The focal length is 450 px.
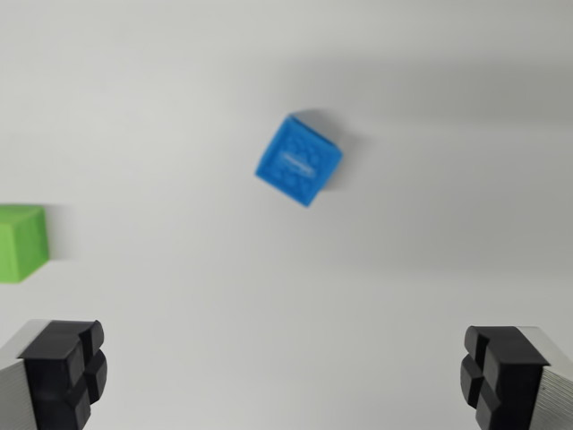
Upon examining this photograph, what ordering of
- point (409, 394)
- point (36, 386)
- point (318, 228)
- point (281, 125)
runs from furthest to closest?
point (409, 394), point (318, 228), point (281, 125), point (36, 386)

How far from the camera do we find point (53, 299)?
45.6 centimetres

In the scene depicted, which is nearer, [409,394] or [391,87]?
[391,87]

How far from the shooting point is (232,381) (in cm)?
48.3

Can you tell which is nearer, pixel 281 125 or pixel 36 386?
pixel 36 386

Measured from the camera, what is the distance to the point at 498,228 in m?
0.43

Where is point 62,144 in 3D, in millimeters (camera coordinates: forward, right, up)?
(411, -207, 65)

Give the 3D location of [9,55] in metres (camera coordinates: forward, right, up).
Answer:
(0.389, -0.241, 0.138)

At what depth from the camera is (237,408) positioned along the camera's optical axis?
1.617 feet

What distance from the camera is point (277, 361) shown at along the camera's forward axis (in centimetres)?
47.5

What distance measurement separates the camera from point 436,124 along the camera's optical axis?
15.80 inches

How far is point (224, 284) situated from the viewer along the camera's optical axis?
44.9 centimetres

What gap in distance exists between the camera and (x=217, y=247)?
43.8cm

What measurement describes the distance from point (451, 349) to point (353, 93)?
277mm

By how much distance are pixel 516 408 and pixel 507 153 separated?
1.187ft

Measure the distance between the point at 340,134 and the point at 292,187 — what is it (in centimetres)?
7.5

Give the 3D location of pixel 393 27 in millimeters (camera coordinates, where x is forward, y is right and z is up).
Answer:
(379, 84, 157)

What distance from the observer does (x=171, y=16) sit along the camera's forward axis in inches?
14.90

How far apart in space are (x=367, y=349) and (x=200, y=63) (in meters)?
0.32

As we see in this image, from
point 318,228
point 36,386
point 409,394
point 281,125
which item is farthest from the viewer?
point 409,394

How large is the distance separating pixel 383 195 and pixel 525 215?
13.4 cm

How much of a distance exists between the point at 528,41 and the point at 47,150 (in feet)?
1.41

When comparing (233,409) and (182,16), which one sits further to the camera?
(233,409)
